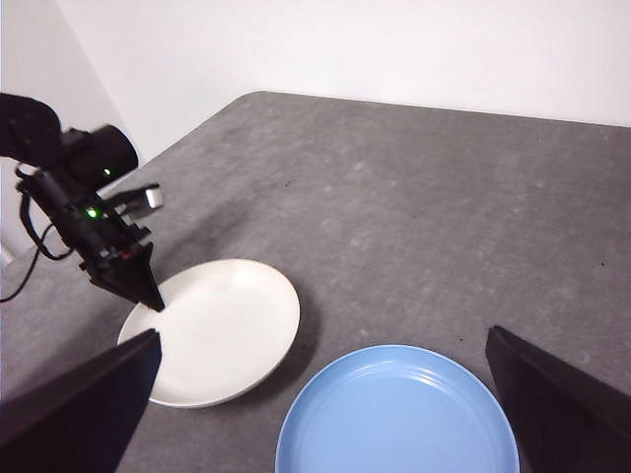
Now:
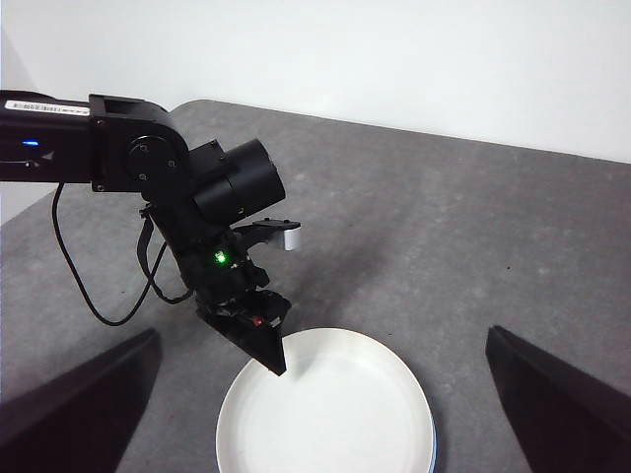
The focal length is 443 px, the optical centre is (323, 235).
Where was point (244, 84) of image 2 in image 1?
[300, 72]
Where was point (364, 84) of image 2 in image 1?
[428, 63]
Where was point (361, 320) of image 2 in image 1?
[427, 323]
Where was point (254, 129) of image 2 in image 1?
[311, 119]
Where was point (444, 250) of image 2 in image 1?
[523, 244]
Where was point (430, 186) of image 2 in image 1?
[505, 173]
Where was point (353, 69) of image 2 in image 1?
[416, 48]
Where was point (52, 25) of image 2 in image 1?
[115, 24]
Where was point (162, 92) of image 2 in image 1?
[220, 86]
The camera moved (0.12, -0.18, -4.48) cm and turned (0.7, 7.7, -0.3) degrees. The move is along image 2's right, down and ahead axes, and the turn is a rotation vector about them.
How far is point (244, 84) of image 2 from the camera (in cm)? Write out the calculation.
Same point in image 1: (300, 72)
Lens distortion: small
With the camera's turn undone = (300, 72) rotated by (-0.7, -7.7, 0.3) degrees = (241, 75)
Disparity in y = 75 - 84 = -9 px, too small to triangulate
Depth by eye ≈ 96.9 cm
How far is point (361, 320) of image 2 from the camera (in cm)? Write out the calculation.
Same point in image 1: (427, 323)
Lens distortion: small
With the camera's turn undone = (427, 323) rotated by (-0.7, -7.7, 0.3) degrees = (365, 327)
Disparity in y = 327 - 320 = 7 px, too small to triangulate
Depth by eye ≈ 54.1 cm
